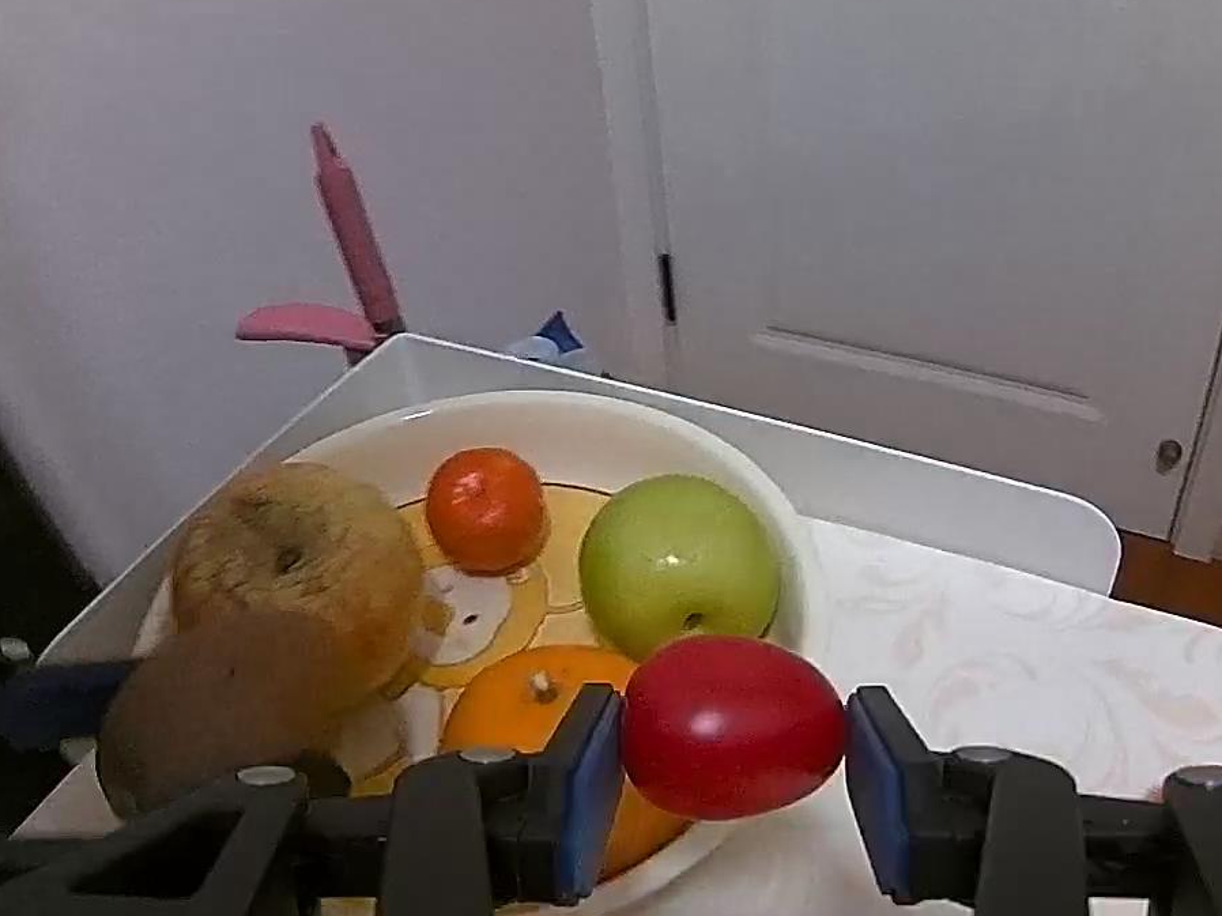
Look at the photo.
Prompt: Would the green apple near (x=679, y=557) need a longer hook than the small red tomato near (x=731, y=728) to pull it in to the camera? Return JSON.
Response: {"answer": "yes"}

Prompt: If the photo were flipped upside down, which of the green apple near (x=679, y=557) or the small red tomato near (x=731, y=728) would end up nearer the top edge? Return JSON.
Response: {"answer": "the small red tomato"}

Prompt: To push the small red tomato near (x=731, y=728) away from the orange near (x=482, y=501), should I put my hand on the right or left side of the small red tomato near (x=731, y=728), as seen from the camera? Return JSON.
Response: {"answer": "left"}

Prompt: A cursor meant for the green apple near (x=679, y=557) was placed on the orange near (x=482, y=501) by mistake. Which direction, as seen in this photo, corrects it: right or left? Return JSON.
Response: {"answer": "right"}

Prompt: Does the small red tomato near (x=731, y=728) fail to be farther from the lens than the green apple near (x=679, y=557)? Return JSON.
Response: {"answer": "yes"}

